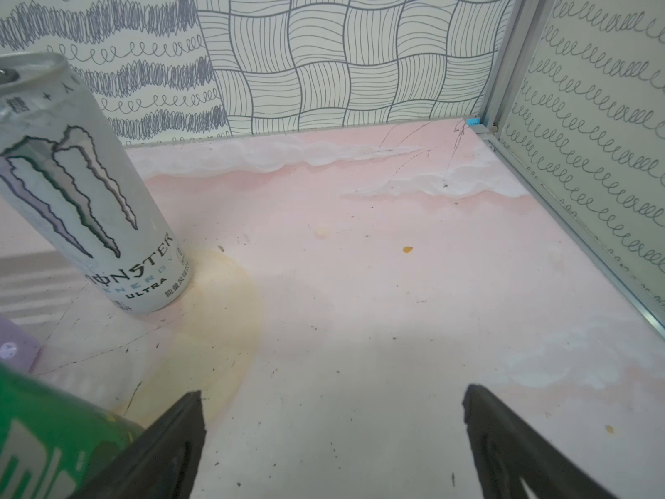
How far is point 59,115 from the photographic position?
0.397 ft

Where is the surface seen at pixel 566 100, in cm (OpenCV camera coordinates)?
(27.4, -16.2, 32.3)

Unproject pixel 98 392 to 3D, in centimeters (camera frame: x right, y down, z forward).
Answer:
(-14.7, 8.4, 17.6)

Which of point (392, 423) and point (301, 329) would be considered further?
point (301, 329)

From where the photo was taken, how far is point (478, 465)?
0.287ft

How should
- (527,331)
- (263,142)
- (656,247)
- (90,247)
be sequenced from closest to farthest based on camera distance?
(90,247)
(527,331)
(656,247)
(263,142)

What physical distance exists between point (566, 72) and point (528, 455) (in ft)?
1.361

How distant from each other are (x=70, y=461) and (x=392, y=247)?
8.59 inches

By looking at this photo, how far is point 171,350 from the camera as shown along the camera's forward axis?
192 millimetres

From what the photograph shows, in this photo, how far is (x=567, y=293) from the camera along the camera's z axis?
0.700ft

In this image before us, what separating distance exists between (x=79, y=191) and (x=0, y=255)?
0.213m

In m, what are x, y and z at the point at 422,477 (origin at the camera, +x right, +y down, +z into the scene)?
(0.046, 0.110, 0.147)

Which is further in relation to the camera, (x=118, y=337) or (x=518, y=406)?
(x=118, y=337)

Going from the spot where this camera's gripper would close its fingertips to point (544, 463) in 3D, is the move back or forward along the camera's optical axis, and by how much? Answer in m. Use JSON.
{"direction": "back", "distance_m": 0.034}

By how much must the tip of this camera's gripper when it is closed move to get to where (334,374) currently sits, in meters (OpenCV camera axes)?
(0.001, 0.025, 0.084)

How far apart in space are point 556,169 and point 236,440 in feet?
1.417

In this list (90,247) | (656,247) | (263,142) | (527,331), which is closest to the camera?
(90,247)

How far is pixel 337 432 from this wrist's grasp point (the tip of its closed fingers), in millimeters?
80

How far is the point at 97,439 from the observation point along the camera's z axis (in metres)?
0.108

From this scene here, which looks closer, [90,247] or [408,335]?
[90,247]

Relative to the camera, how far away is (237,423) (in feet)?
0.538

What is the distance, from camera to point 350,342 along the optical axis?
193mm

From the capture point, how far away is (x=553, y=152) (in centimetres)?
35.1

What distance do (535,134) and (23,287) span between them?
574 millimetres

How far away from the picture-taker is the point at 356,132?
1.239ft

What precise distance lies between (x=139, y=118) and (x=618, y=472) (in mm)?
550

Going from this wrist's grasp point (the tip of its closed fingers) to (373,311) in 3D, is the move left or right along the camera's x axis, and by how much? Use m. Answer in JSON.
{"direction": "right", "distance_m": 0.030}
